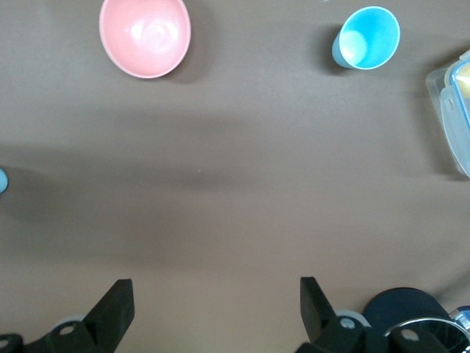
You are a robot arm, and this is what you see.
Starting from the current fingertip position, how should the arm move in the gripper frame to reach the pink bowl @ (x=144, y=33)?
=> In the end effector's own frame, reaching the pink bowl @ (x=144, y=33) takes a move of 13.5 cm left, 25.7 cm up and 32.4 cm forward.
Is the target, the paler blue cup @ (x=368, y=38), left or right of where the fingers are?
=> Relative to the gripper, the paler blue cup @ (x=368, y=38) is on the right.
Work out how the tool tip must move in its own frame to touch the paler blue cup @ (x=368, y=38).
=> The hand-frame displacement from the fingertips to the paler blue cup @ (x=368, y=38) is 21.7 cm right, 24.1 cm up and 29.9 cm forward.
